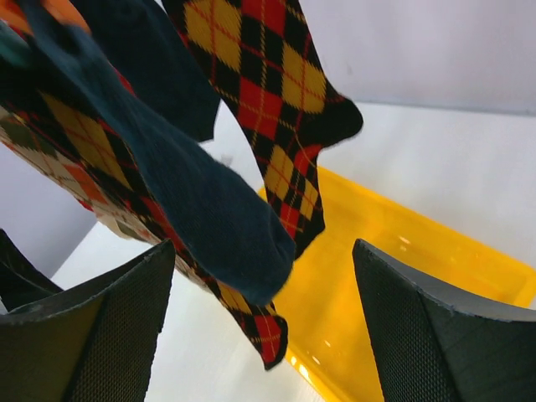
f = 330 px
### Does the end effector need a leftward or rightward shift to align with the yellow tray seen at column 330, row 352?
Right.

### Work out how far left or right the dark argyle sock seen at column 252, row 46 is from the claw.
6 millimeters to the left.

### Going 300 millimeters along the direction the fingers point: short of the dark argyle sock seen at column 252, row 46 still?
No.

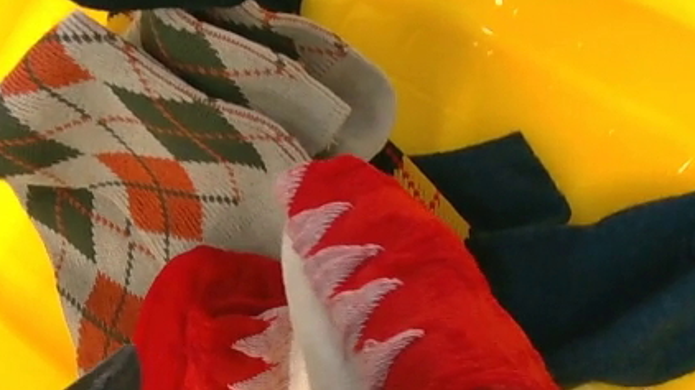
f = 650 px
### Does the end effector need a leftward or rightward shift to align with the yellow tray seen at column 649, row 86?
Right.

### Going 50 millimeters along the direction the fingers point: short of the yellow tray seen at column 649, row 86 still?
Yes.

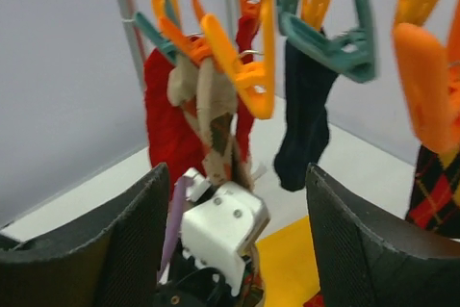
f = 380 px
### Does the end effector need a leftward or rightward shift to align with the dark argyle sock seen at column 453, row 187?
Right.

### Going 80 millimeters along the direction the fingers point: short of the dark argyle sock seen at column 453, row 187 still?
No.

